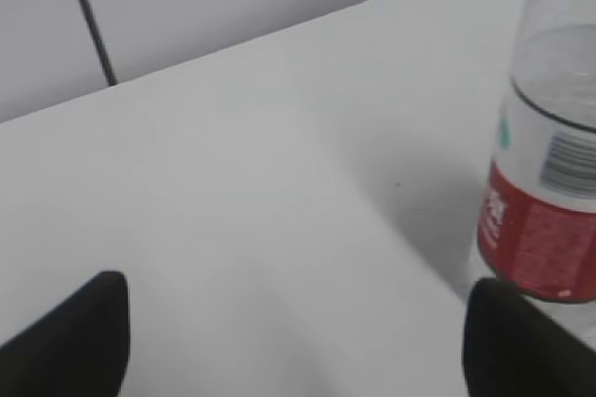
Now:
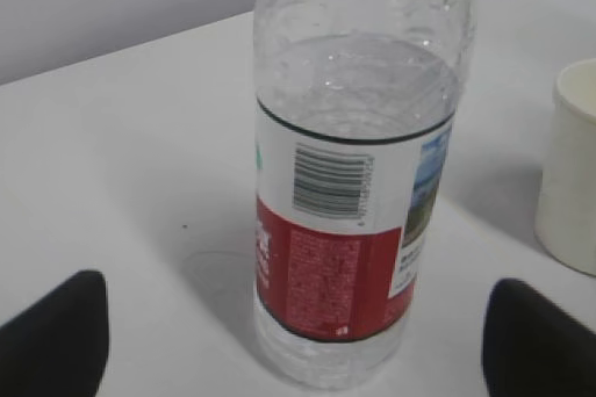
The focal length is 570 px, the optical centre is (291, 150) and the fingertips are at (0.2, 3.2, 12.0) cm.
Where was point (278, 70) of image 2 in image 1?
[541, 60]
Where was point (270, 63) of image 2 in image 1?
[533, 52]
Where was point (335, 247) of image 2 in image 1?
[572, 222]
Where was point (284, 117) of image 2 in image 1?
[543, 107]
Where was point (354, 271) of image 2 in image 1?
[587, 244]
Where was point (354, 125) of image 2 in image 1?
out of view
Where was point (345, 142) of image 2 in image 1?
out of view
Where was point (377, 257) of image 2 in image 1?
out of view
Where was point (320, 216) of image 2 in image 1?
[563, 194]
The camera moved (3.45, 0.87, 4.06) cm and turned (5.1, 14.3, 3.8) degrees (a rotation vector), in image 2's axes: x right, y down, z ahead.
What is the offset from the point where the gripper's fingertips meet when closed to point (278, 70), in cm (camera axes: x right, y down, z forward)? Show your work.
Match in image 1: (541, 60)
Lens distortion: small
Without the rotation = (541, 60) rotated by (-5.1, -14.3, -3.8) degrees = (379, 106)
Shift in x = 379 - 278 = 101 px
Pixels from centre = 379 - 291 = 88 px
Depth = (focal length * move right - pixels from centre * move ahead) / shift = (570 * 3.45 - 88 * 4.06) / 101 = (1966.5 - 357.28) / 101 = 1609.22 / 101 = 15.9 cm
Right of the camera = (x - centre x) * depth / focal length = (278 - 291) * 15.9 / 570 = -0.4 cm
Down from the camera = (y - centre y) * depth / focal length = (70 - 150) * 15.9 / 570 = -2.2 cm
Offset = (right, down, depth) - fingertips = (-0.4, -2.2, 15.9) - (0.2, 3.2, 12.0) = (-0.6, -5.4, 3.9) cm
Is that point where the fingertips would close? no
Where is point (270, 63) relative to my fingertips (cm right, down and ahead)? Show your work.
Match in image 1: (533, 52)
Lens distortion: small
Without the rotation = (533, 52) rotated by (-5.1, -14.3, -3.8) degrees = (372, 99)
Shift in x = 372 - 270 = 102 px
Pixels from centre = 372 - 291 = 81 px
Depth = (focal length * move right - pixels from centre * move ahead) / shift = (570 * 3.45 - 81 * 4.06) / 102 = (1966.5 - 328.86) / 102 = 1637.64 / 102 = 16.1 cm
Right of the camera = (x - centre x) * depth / focal length = (270 - 291) * 16.1 / 570 = -0.6 cm
Down from the camera = (y - centre y) * depth / focal length = (63 - 150) * 16.1 / 570 = -2.5 cm
Offset = (right, down, depth) - fingertips = (-0.6, -2.5, 16.1) - (0.2, 3.2, 12.0) = (-0.8, -5.7, 4.1) cm
Is that point where the fingertips would close? no
